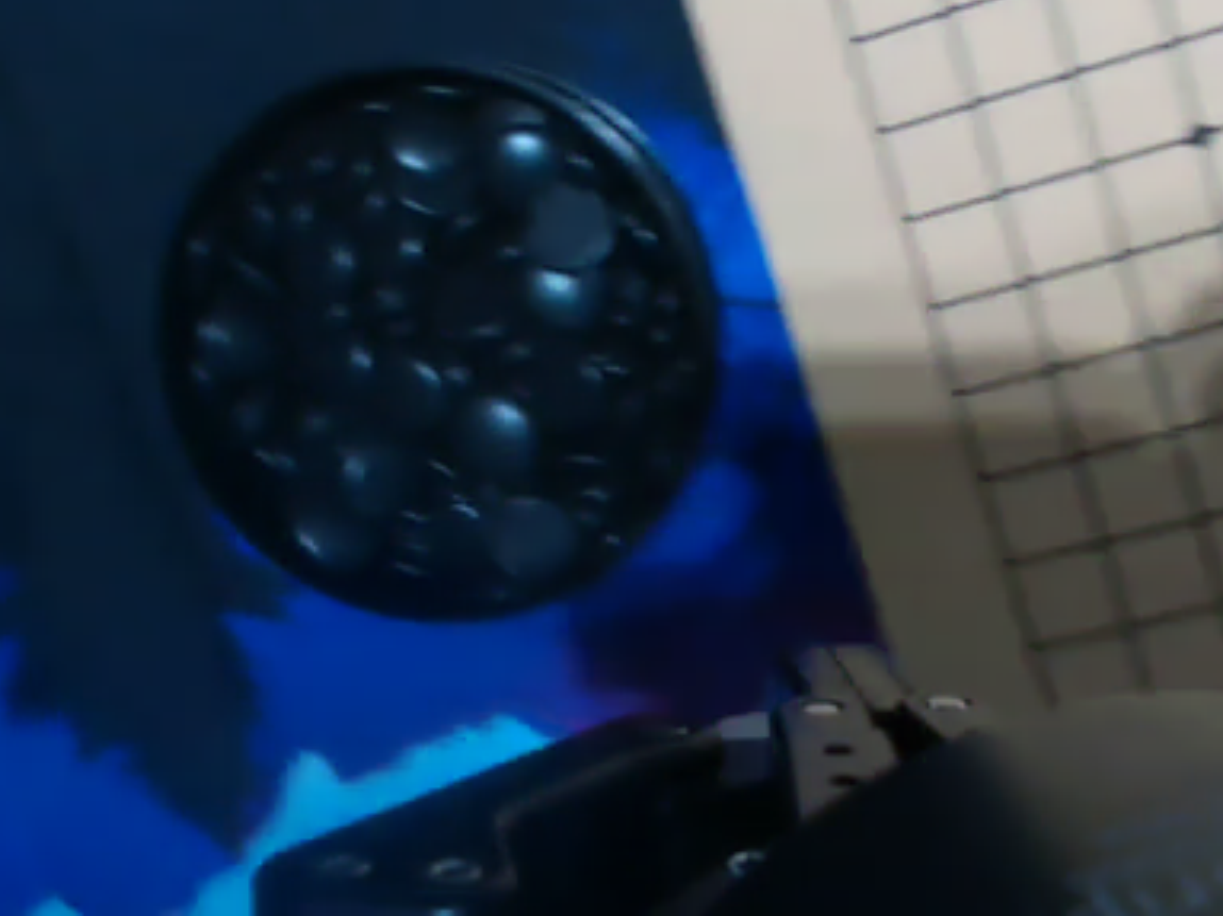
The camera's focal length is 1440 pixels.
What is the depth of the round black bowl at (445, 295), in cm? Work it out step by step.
Actual span ≈ 12.9 cm
Edges: (164, 344), (716, 344)
Span in pixels = 716 − 164 = 552 px
Depth = focal length × actual span / span in pixels = 1440 × 12.9 / 552 = 33.7 cm
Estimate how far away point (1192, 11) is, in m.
0.34
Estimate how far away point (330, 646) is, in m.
0.40
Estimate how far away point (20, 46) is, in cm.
37.9
